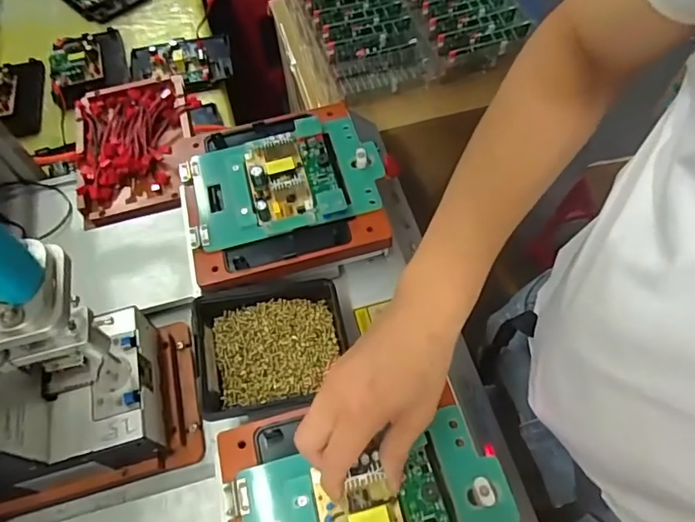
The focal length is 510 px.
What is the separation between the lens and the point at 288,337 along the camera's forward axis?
0.50 metres

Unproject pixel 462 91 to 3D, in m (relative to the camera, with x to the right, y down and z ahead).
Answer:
(0.187, -0.276, 0.834)

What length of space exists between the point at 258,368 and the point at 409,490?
0.18m

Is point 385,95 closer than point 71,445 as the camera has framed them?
No

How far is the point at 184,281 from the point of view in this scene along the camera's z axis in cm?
54.3

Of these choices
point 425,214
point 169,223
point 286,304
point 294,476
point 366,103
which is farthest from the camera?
point 425,214

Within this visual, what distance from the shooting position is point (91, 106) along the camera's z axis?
26.71 inches

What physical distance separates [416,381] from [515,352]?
34.1 centimetres

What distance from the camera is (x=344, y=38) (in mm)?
848

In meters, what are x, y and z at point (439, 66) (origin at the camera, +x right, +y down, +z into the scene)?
(0.147, -0.311, 0.823)

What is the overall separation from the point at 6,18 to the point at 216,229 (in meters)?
0.87

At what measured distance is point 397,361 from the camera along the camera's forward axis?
0.35 metres

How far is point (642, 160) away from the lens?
0.34 metres

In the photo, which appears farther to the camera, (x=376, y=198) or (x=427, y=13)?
(x=427, y=13)

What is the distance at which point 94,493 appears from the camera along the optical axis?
46.3 cm

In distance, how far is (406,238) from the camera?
61.6 centimetres

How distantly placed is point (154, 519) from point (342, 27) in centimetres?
76.3

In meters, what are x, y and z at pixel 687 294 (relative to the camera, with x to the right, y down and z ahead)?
(0.191, 0.019, 0.288)

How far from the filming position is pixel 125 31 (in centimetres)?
101.2

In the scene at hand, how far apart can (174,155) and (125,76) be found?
0.41m

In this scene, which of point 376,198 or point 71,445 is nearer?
point 71,445

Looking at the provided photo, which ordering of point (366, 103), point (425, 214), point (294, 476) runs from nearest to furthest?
point (294, 476) < point (366, 103) < point (425, 214)

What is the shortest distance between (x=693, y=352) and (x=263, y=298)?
1.162 ft
